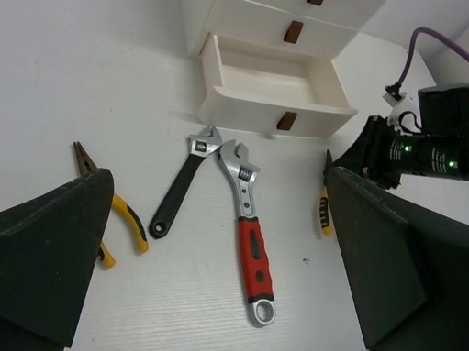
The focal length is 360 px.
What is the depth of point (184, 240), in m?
0.44
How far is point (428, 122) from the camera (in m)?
0.44
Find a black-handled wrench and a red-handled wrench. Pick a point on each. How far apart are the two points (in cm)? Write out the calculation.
Black-handled wrench: at (205, 144), depth: about 51.6 cm
Red-handled wrench: at (233, 158), depth: about 51.7 cm
Difference across the image: about 4.5 cm
Depth difference = 51.7 - 51.6 = 0.1 cm
Distance = sqrt(difference across the image^2 + depth difference^2) = sqrt(4.5^2 + 0.1^2) = 4.5 cm
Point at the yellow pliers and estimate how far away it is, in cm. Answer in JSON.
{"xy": [139, 234], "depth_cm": 40.6}
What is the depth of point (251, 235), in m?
0.46
